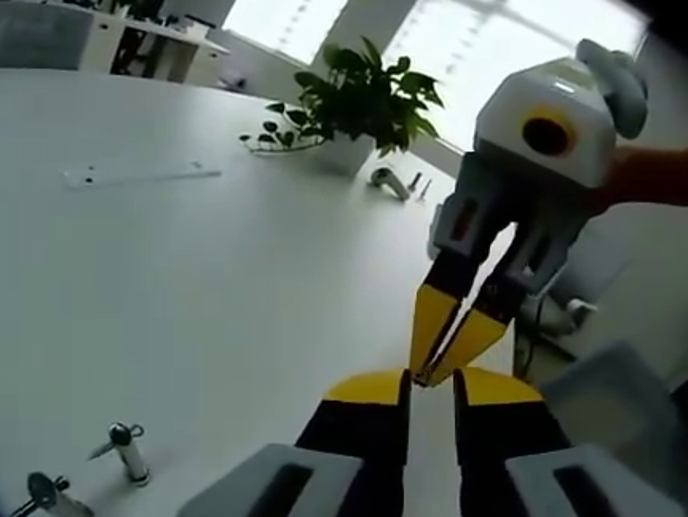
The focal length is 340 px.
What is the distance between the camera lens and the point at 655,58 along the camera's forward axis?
1288mm

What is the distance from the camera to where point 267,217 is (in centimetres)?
51.8

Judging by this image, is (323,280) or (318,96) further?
(318,96)

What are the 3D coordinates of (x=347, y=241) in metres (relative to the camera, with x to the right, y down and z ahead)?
(0.005, -0.028, 0.575)

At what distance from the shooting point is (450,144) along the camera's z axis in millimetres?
2309

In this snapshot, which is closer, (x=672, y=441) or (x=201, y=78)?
(x=672, y=441)

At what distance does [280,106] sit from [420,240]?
1.655ft

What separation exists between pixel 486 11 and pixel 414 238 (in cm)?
237.6

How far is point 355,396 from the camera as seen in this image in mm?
95

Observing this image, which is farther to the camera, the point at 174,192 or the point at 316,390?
the point at 174,192

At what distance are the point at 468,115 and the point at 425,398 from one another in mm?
2366

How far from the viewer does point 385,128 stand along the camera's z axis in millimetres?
792

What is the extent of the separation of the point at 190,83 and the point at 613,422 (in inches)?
137.66

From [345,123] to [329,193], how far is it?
19.1 centimetres

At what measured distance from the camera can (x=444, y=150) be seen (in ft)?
7.57

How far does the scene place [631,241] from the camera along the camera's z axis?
1723 mm

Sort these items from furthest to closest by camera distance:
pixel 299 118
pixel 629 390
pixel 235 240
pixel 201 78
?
pixel 201 78
pixel 299 118
pixel 235 240
pixel 629 390

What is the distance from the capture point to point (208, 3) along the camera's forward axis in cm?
329.8

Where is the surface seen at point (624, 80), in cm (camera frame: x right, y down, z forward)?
(13.0, -8.5, 10.2)

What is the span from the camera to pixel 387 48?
2.33 meters

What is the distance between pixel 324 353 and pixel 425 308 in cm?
19.7

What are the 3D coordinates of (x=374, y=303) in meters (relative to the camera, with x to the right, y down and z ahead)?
(0.040, 0.061, 0.451)

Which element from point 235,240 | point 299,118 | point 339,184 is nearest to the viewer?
point 235,240
